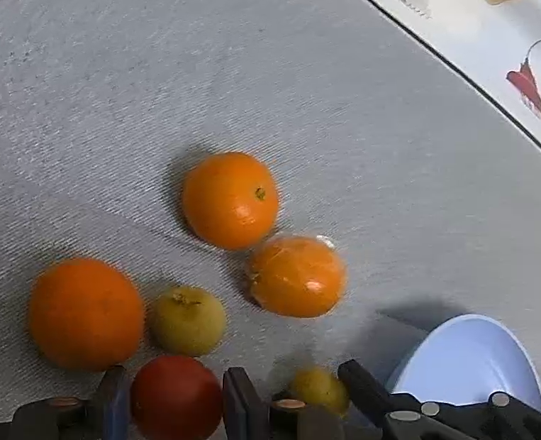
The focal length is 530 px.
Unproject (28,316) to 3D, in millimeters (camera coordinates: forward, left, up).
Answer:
(157, 79, -32)

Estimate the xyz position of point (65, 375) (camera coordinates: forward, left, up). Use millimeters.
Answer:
(171, 72, -55)

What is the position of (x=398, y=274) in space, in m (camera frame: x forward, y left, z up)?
(0.292, -0.073, -0.030)

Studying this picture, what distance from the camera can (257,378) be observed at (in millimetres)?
221

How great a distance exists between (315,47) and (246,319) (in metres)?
0.166

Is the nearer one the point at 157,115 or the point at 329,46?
the point at 157,115

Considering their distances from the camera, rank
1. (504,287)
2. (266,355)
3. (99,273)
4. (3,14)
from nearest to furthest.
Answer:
(99,273)
(3,14)
(266,355)
(504,287)

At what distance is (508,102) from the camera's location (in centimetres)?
43.8

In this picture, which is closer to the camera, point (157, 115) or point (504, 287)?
point (157, 115)

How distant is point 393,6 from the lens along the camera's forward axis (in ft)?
1.194

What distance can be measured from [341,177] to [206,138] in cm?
8.3

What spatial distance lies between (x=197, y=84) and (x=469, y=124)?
235mm

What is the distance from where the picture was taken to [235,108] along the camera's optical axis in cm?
25.1

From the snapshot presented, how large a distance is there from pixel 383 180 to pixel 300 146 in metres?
0.062

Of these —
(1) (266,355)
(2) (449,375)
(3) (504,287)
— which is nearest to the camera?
(1) (266,355)

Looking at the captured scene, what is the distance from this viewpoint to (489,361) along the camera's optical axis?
31.0cm

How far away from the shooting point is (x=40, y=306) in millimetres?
154

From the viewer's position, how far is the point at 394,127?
0.323m

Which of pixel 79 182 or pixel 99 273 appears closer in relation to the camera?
pixel 99 273

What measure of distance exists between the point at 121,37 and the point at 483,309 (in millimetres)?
278

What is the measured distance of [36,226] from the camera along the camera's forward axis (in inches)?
7.06

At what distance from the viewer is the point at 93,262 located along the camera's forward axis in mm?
168

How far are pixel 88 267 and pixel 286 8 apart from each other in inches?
8.02
